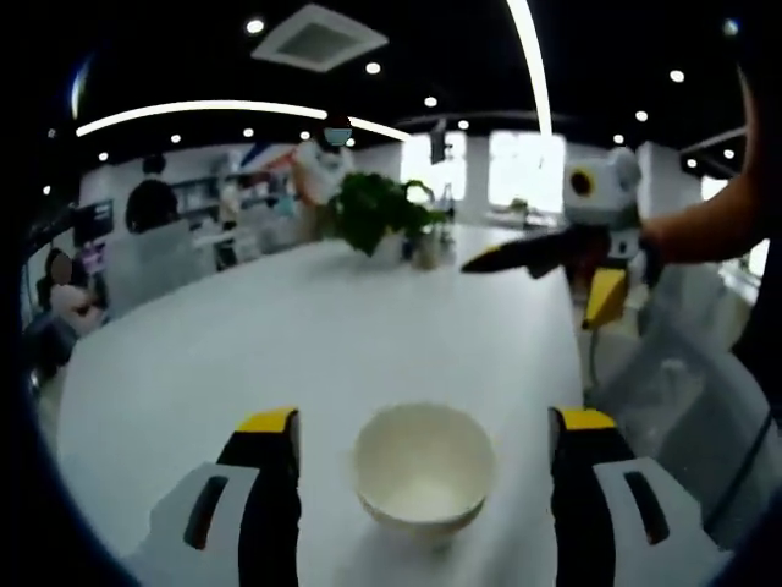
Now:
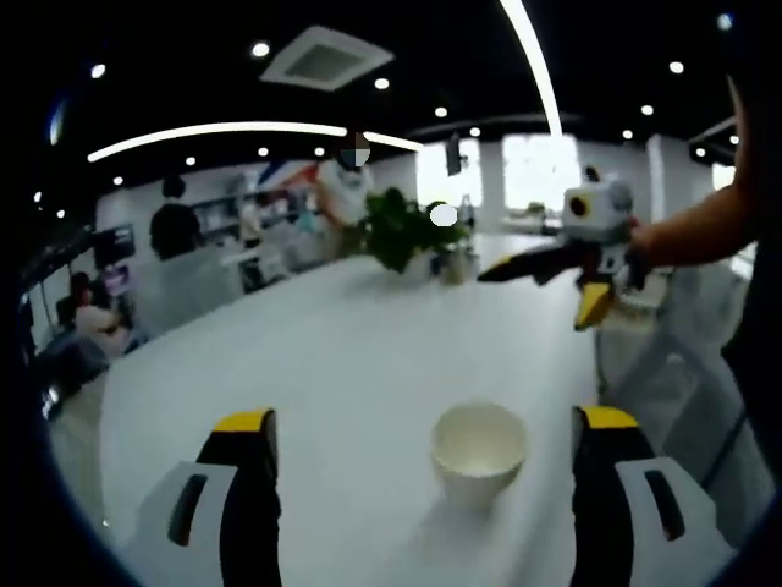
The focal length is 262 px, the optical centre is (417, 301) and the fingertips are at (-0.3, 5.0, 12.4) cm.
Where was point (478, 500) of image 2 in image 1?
[424, 540]
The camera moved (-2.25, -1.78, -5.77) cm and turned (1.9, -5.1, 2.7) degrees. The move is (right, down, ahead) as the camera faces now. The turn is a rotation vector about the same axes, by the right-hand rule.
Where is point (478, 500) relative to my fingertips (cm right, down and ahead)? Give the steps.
Same point in image 1: (424, 540)
Lens distortion: too large to triangulate
Depth: about 16.0 cm
Right of the camera: about 4.9 cm
Down from the camera: about 16.0 cm
Offset = (right, down, depth) - fingertips = (4.9, 16.0, 16.0) - (-0.3, 5.0, 12.4) = (5.2, 11.0, 3.6) cm
Between the fingers? no
